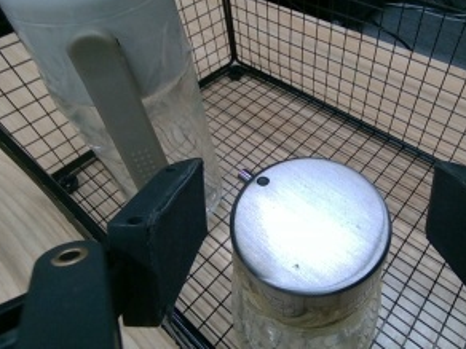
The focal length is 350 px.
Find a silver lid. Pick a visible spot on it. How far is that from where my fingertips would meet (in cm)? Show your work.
Where the fingertips would meet: at (314, 177), depth ~ 11.2 cm
Silver lid: at (308, 217), depth ~ 10.8 cm
Ahead = object depth - fingertip depth = 10.8 - 11.2 = -0.4 cm
Right of the fingertips ~ -0.2 cm
Down from the fingertips ~ 1.2 cm
Distance = sqrt(ahead**2 + right**2 + down**2) = sqrt((-0.4)**2 + (-0.2)**2 + 1.2**2) = 1.3 cm
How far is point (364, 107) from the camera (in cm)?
31.3
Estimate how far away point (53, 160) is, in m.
0.279
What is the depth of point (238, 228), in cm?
10.6
